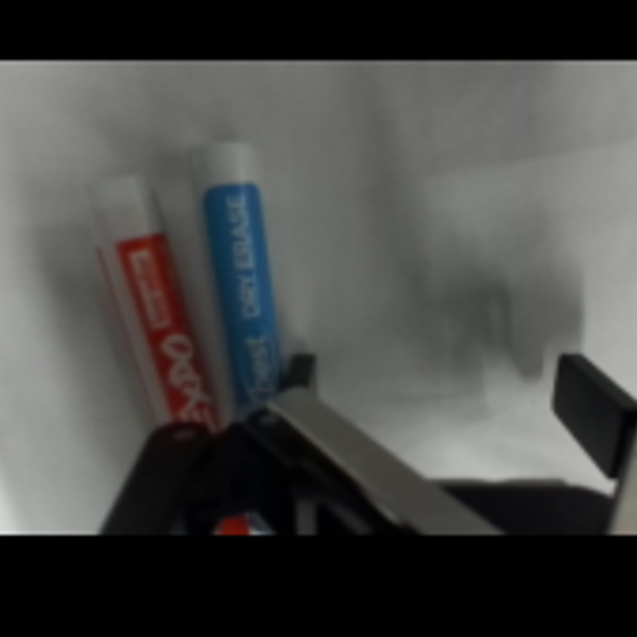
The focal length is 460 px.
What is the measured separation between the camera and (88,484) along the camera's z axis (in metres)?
0.16

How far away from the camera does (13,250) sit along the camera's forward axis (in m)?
0.14

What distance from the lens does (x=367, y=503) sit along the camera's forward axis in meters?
0.08

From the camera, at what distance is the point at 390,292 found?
0.15 metres

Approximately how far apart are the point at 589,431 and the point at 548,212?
76mm

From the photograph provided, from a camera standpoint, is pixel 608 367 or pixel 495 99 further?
pixel 608 367

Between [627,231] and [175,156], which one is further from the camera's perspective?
[627,231]

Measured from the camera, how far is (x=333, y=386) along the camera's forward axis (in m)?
0.16

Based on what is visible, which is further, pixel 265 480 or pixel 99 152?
pixel 99 152

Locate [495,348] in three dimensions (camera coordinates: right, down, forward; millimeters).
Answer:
(66, 11, 166)

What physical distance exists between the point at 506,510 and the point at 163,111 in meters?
0.13

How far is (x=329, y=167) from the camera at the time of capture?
0.14m

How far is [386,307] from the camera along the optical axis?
15.6 cm

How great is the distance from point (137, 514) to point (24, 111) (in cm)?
11.4

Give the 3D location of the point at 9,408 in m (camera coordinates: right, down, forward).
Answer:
(-0.095, 0.028, 0.147)

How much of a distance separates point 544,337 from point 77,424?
0.541 feet

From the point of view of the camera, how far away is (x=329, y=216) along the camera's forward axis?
0.480ft

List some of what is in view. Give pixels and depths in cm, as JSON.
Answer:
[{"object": "red pen", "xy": [156, 318], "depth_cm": 14.2}, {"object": "blue pen", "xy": [243, 280], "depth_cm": 13.7}]
